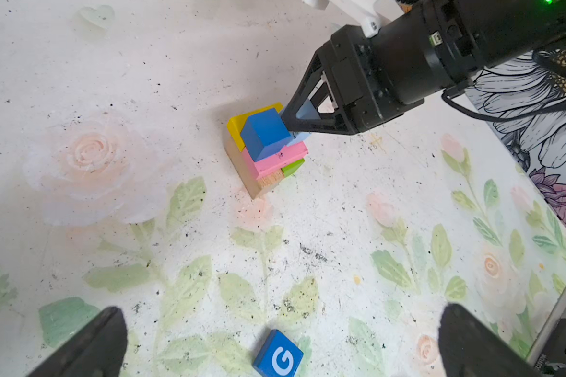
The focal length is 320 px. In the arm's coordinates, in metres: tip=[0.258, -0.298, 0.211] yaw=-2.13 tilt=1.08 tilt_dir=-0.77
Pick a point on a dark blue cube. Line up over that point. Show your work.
Dark blue cube: at (278, 359)
Spot straight below the gripper: (186, 352)
Gap right in the picture ≈ 0.070 m
Gap up in the picture ≈ -0.005 m
Picture right, in the arm's axes = (cos(yaw), sin(yaw)) = (cos(-2.13), sin(-2.13)) = (-0.531, -0.848)
Picture up, in the arm's axes = (-sin(yaw), cos(yaw)) = (0.848, -0.531)
Move = gap right × picture right + gap up × picture up = 0.070 × (-0.531, -0.848) + (-0.005) × (0.848, -0.531) = (-0.041, -0.057) m
Goal = tip + move = (0.258, -0.298) + (-0.041, -0.057) = (0.217, -0.355) m
Distance to move = √((-0.041)² + (-0.057)²) = 0.070 m
Lined up to begin with (within 0.02 m)? 0.070 ≥ 0.02, so no
